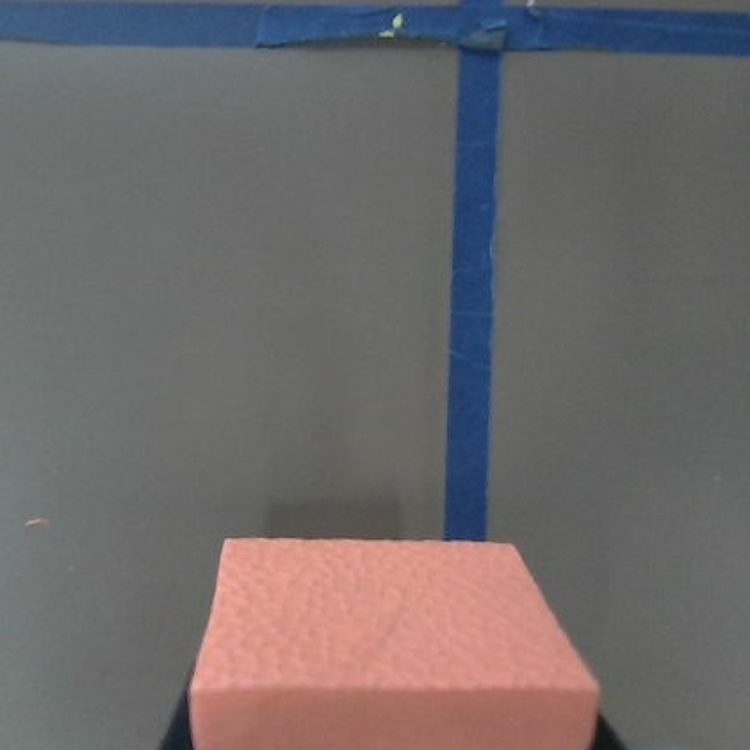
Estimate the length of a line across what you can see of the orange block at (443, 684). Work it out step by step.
Actual size ~ 5.9 cm
Edges: (191, 684), (595, 684)
Apparent size = 595 - 191 = 404 px
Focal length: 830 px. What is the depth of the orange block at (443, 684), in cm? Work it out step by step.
Depth = focal length * actual size / apparent size = 830 * 5.9 / 404 = 12.1 cm
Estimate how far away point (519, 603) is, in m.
0.144
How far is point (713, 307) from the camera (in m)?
0.186
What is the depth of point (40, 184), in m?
0.183
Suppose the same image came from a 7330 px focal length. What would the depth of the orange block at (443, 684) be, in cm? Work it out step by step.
Depth = focal length * actual size / apparent size = 7330 * 5.9 / 404 = 107.0 cm
